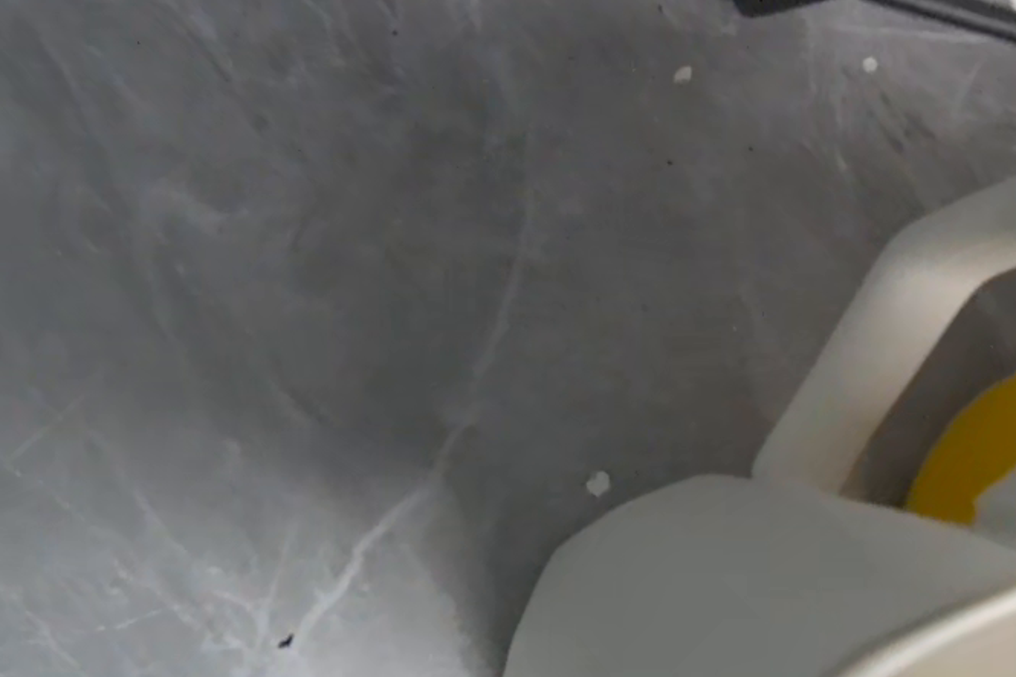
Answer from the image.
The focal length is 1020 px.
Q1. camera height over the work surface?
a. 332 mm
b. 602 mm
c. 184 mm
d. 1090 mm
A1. c.

